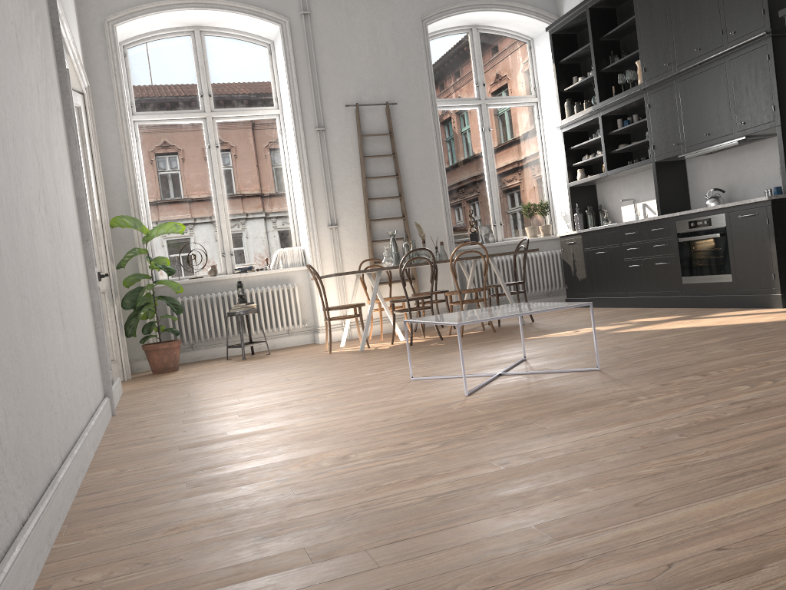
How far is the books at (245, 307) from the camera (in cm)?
756.5
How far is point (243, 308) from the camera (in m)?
7.543
